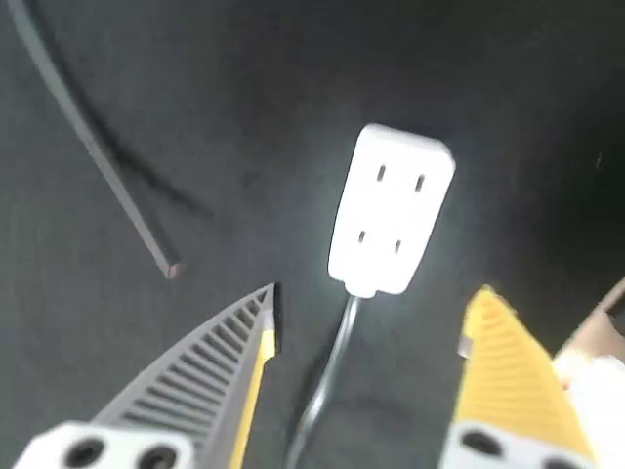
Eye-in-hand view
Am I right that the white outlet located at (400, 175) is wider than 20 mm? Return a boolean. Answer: true
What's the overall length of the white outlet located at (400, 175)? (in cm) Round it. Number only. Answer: 6
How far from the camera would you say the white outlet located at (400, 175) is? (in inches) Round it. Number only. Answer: 6
